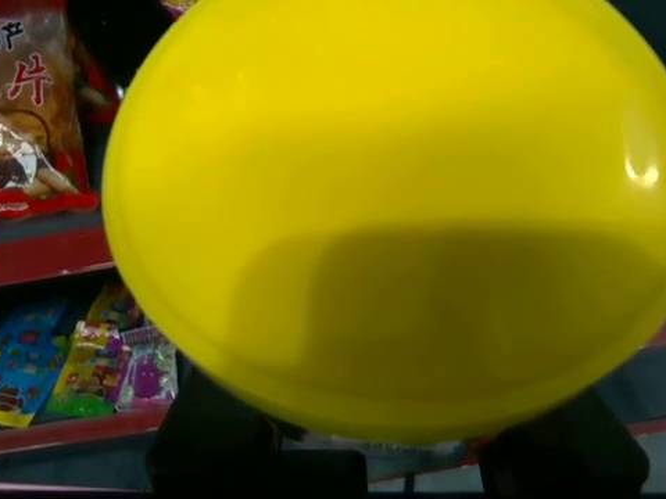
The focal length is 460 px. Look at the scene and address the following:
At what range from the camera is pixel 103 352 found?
0.773 metres

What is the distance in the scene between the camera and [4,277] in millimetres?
412

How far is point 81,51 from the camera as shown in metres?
0.513

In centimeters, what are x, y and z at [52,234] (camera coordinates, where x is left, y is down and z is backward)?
(24.9, -1.3, -39.9)

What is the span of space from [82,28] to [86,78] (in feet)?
0.250

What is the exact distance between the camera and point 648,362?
3.576 ft

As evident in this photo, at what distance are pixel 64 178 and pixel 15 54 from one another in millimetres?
137

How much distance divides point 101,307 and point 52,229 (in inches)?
19.51

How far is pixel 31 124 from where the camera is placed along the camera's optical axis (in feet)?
1.350

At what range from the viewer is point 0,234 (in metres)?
0.409

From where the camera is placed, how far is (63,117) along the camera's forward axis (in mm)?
435

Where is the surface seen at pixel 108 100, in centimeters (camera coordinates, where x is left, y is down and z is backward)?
(26.2, -17.5, -52.8)

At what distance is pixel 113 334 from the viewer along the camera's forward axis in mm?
792

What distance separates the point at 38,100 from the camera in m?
0.420

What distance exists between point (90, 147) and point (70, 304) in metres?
0.498

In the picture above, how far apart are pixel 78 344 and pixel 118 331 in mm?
71

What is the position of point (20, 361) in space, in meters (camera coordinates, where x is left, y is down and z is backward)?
(0.548, 0.196, -0.783)
